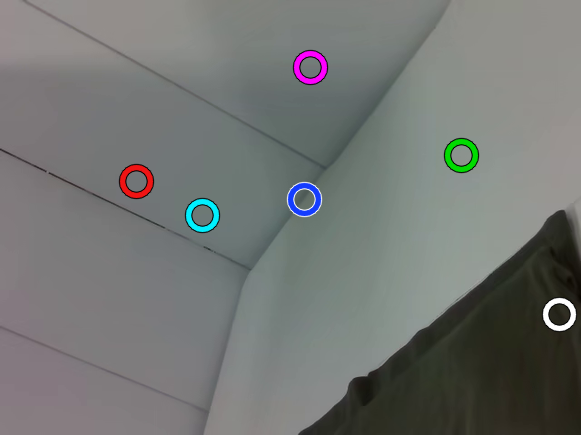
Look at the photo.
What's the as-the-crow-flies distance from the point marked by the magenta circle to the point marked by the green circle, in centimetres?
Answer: About 44.2 centimetres.
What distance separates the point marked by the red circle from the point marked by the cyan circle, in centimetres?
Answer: About 15.7 centimetres.
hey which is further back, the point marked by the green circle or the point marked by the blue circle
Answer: The point marked by the blue circle.
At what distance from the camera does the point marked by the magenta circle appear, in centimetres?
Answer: About 96.7 centimetres.
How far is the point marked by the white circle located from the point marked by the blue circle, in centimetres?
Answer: About 82.1 centimetres.
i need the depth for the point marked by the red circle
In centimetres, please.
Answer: About 117.0 centimetres.
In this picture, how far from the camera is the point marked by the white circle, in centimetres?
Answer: About 36.0 centimetres.
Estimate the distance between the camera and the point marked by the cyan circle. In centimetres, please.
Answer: About 121.5 centimetres.
